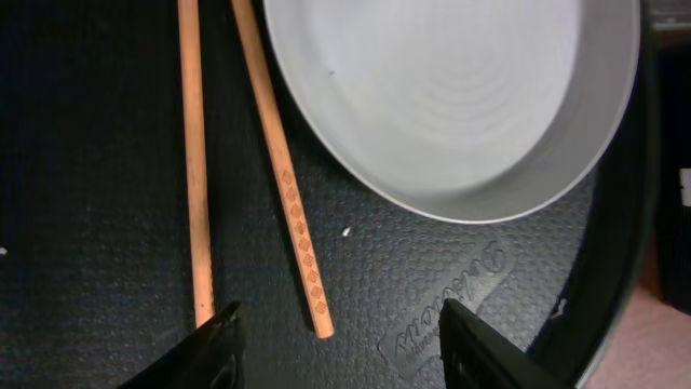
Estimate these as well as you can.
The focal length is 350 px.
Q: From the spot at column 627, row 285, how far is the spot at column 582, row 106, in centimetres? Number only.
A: 9.9
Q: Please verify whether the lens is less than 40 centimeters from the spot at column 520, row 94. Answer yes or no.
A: yes
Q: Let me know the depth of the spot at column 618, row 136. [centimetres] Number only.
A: 19.7
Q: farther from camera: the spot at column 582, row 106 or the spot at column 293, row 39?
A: spot at column 582, row 106
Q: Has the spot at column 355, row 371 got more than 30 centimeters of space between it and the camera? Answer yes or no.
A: no
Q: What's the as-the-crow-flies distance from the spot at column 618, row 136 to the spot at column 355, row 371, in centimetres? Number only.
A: 19.2
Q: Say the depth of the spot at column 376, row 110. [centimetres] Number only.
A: 15.9
